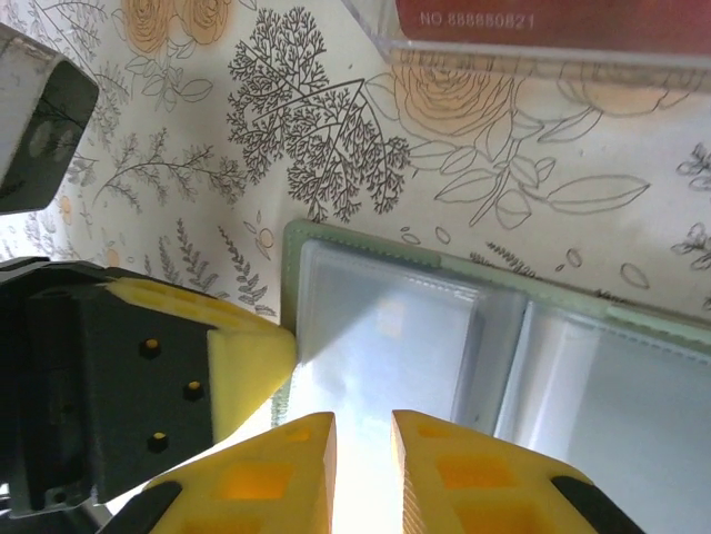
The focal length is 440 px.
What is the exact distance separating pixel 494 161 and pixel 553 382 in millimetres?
57

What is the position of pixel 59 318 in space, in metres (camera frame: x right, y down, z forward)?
(-0.079, 0.014, 0.114)

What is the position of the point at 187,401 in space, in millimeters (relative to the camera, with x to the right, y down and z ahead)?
(-49, 38, 124)

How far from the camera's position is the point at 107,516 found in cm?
33.4

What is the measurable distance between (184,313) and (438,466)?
94mm

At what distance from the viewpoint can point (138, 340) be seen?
0.383ft

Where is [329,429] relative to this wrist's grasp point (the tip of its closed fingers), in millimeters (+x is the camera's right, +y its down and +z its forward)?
(-7, -5, -12)

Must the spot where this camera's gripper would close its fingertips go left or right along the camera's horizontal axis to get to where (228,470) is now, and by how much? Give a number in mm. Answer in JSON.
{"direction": "left", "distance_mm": 22}

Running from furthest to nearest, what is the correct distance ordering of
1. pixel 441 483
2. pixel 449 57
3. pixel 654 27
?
pixel 449 57
pixel 654 27
pixel 441 483

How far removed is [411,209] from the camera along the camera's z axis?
0.128m

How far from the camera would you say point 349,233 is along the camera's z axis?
14.1cm

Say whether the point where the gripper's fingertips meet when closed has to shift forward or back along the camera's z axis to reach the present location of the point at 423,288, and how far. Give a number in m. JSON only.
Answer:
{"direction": "forward", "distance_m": 0.024}

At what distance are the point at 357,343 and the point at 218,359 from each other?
4.1 centimetres

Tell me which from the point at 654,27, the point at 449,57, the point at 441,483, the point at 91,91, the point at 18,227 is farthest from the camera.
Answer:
the point at 18,227

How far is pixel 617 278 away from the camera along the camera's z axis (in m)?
0.100

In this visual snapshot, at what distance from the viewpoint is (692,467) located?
92 mm

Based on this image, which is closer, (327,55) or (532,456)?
(532,456)

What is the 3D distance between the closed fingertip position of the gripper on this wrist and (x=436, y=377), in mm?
33

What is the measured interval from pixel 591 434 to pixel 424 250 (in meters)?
0.062

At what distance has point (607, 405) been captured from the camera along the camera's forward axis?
100 mm

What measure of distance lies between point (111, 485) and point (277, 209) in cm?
9.9

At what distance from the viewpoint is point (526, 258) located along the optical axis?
11.1 cm

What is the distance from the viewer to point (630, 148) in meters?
0.094

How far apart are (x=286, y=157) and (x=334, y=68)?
1.36 inches

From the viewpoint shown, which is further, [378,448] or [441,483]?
[378,448]

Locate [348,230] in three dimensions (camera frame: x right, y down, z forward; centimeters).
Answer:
(-0.3, -1.2, 14.2)

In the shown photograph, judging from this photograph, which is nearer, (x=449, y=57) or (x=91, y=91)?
(x=449, y=57)
